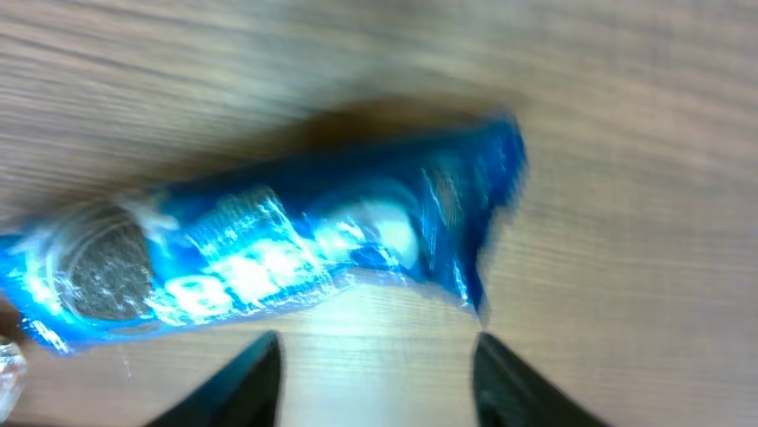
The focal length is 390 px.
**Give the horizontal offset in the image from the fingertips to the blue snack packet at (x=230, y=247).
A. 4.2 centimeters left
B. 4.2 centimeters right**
A.

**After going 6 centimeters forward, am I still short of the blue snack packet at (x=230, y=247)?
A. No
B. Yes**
A.

